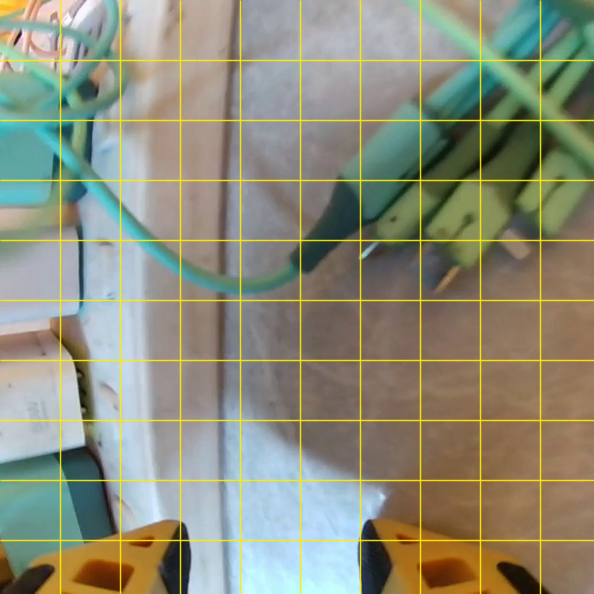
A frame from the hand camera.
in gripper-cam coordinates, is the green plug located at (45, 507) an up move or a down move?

down

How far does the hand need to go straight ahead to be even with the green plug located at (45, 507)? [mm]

15

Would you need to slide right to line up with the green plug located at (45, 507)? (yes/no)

no

